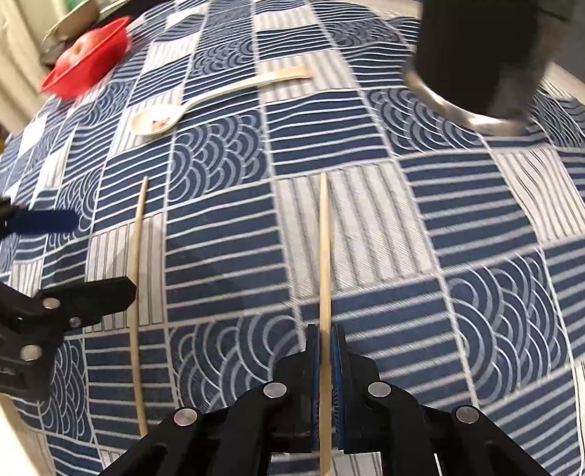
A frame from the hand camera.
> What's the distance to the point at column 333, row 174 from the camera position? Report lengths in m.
~0.17 metres
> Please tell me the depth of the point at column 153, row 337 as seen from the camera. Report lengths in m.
~0.14 metres
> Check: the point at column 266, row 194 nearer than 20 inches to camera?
yes
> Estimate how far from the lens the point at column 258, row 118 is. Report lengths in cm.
~20 centimetres
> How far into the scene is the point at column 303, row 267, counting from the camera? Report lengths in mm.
~145 millimetres
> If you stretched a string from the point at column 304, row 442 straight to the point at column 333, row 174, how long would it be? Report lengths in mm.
~141 millimetres
